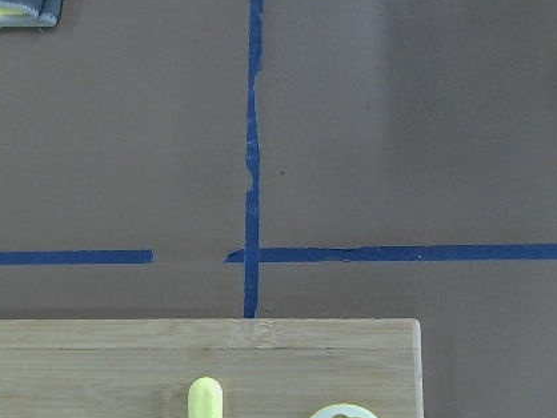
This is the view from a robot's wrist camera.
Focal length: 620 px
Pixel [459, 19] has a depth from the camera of 42.3 cm.
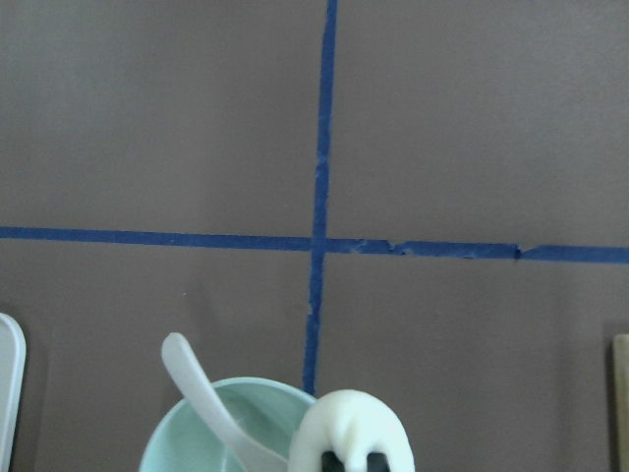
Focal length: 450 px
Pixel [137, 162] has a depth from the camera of 35.7 cm.
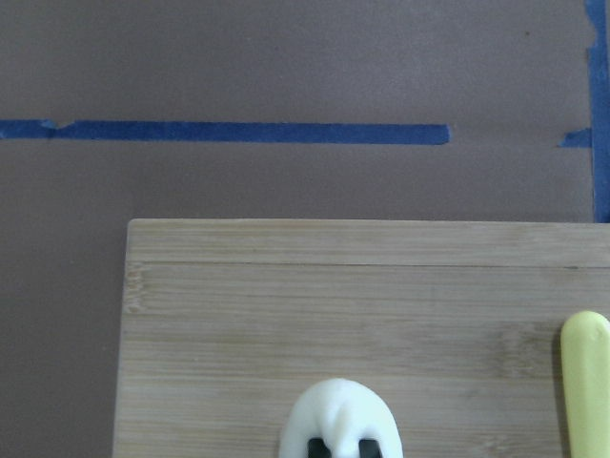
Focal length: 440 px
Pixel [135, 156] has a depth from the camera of 21.8 cm.
